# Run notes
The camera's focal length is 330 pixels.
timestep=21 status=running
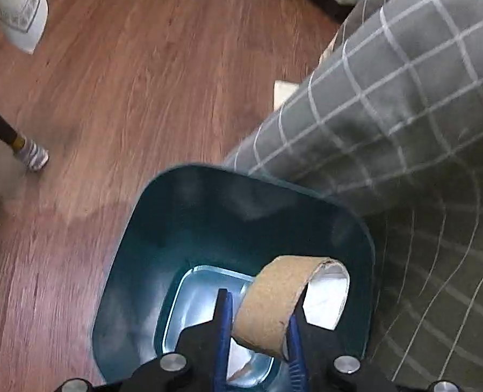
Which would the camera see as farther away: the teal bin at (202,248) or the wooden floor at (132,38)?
The wooden floor.

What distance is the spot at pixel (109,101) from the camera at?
About 68.5 cm.

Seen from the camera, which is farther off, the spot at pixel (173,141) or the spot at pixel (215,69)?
The spot at pixel (215,69).

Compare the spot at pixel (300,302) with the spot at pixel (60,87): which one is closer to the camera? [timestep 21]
The spot at pixel (300,302).

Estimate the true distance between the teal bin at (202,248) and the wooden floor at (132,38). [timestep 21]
About 63.7 cm.

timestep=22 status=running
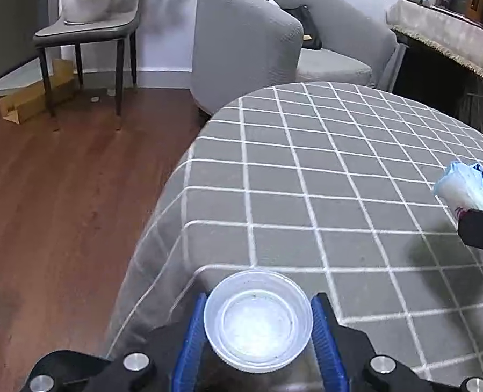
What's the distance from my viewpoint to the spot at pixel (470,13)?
About 123.0 cm.

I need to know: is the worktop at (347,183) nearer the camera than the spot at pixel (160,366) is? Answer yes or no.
No.

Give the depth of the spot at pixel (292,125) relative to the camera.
About 30.3 cm.

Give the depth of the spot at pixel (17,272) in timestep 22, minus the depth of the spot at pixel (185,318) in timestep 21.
21.7 cm.

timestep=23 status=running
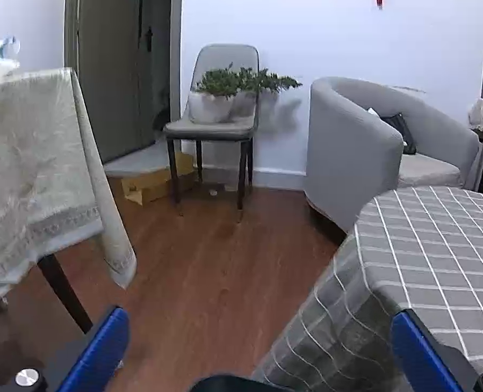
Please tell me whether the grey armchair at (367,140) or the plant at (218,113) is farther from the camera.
The plant.

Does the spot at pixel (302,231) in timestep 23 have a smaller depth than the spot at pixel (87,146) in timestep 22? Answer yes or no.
No.

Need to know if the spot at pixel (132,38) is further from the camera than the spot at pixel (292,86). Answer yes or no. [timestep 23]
Yes.

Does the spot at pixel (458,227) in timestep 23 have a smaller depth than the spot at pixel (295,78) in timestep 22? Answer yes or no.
Yes.

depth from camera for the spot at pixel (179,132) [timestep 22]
About 130.1 cm.

